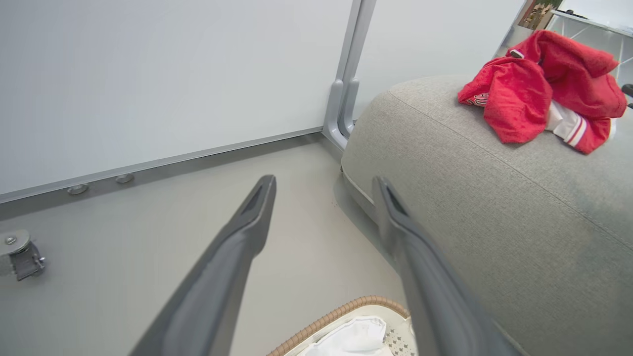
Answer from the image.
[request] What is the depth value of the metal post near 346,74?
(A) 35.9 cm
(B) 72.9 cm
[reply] (B)
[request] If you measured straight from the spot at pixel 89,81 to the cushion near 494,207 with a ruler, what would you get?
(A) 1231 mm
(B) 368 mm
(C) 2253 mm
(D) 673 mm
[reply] (D)
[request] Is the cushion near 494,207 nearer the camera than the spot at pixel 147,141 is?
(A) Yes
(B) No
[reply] (A)
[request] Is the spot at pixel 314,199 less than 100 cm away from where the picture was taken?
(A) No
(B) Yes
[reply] (B)
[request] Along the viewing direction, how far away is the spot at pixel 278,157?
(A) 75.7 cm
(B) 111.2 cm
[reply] (A)
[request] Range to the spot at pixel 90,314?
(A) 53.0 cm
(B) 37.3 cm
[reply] (B)
